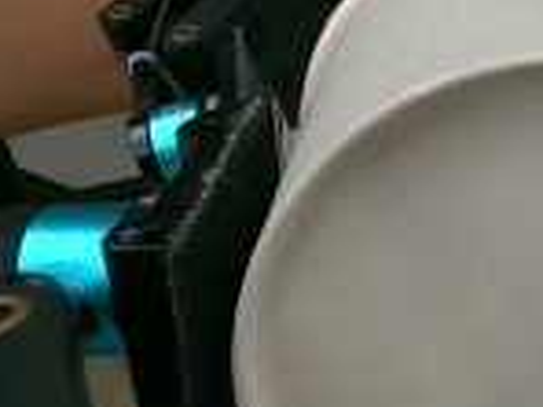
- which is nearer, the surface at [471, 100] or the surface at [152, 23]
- the surface at [471, 100]
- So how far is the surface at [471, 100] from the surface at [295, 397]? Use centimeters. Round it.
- 3 cm
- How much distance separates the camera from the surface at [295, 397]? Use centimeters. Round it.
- 8 cm
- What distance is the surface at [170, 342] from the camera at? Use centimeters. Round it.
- 8 cm
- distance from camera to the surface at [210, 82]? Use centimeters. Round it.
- 15 cm
